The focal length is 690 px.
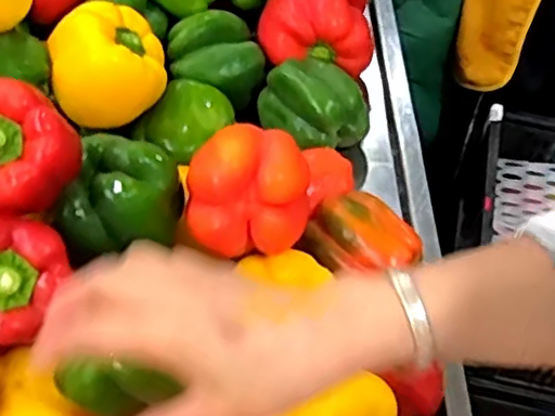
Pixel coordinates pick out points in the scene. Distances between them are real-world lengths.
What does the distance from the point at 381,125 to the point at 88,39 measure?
30.1 cm

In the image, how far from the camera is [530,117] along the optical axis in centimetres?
105.3

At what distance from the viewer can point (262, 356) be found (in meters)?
0.309

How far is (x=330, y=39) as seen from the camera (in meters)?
0.678

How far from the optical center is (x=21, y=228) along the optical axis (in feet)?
1.455

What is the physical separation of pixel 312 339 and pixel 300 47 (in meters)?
0.431

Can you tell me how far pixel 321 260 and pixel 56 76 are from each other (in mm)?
265

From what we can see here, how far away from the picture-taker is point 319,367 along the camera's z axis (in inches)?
12.31

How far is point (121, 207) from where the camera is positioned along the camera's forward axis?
0.490 meters

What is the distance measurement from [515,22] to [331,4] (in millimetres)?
459

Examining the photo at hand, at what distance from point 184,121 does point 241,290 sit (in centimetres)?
32.8

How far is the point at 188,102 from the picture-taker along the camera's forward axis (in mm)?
638

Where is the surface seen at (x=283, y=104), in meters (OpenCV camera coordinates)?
(0.006, -0.098, 0.656)

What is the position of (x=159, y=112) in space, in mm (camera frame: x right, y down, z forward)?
(-107, -87, 633)

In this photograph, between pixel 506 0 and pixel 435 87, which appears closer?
pixel 506 0

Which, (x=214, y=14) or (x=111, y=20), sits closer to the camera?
(x=111, y=20)

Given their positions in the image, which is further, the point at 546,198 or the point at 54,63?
the point at 546,198

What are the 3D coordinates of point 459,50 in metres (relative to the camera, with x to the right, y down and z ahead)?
(0.297, -0.258, 1.123)

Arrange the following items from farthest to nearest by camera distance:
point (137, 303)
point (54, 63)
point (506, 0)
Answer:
1. point (506, 0)
2. point (54, 63)
3. point (137, 303)

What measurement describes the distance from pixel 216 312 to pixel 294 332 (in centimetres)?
3.7

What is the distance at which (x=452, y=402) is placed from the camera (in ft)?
1.704

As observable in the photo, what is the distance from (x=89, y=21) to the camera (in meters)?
0.582

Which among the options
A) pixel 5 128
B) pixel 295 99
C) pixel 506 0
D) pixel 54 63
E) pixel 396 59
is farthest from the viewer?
pixel 506 0
